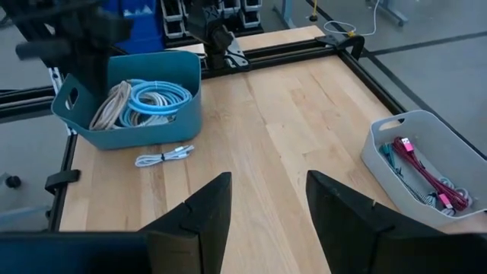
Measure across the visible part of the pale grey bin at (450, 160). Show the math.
True span ~ 16.6 cm
Opposite edges: (395, 205), (456, 136)
Apparent span = sqrt((456 - 395)**2 + (205 - 136)**2) = 92 px
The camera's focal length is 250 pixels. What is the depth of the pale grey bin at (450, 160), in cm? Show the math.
Depth = focal length * true span / apparent span = 250 * 16.6 / 92 = 45.1 cm
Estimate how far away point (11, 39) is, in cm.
262.3
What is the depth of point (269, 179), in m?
0.480
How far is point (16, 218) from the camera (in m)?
1.249
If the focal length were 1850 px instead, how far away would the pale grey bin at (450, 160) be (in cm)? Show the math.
Depth = focal length * true span / apparent span = 1850 * 16.6 / 92 = 333.8 cm
